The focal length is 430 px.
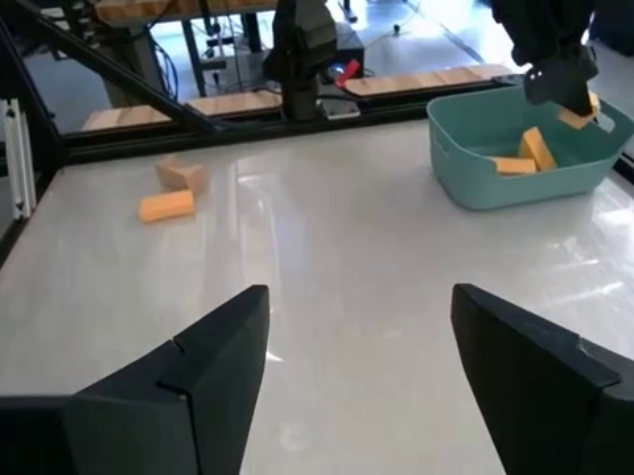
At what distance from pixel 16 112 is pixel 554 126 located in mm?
680

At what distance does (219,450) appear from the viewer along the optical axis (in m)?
0.069

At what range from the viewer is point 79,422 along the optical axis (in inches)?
1.36

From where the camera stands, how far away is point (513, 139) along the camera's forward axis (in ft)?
1.812

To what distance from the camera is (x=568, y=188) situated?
1.502 feet

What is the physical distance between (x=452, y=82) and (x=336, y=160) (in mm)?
303

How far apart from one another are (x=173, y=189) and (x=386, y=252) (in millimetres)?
284

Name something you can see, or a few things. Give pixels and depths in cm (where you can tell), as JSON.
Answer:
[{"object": "bin", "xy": [492, 186], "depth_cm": 43.9}, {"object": "block", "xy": [573, 119]}]

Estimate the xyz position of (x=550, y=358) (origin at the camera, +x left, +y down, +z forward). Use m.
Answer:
(-0.038, 0.020, 0.069)

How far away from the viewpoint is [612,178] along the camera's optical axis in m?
0.496

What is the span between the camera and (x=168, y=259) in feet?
1.487

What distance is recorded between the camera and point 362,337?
36.2 centimetres

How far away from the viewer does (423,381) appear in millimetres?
326

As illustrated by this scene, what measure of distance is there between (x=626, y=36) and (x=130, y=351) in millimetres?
3584

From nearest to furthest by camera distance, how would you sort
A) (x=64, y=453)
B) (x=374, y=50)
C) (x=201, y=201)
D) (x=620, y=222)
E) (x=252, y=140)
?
(x=64, y=453) → (x=620, y=222) → (x=201, y=201) → (x=252, y=140) → (x=374, y=50)

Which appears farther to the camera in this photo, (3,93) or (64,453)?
(3,93)

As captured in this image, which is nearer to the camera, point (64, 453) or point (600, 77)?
point (64, 453)

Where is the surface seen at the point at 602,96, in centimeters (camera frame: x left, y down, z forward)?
(-167.0, -82.0, 242.6)
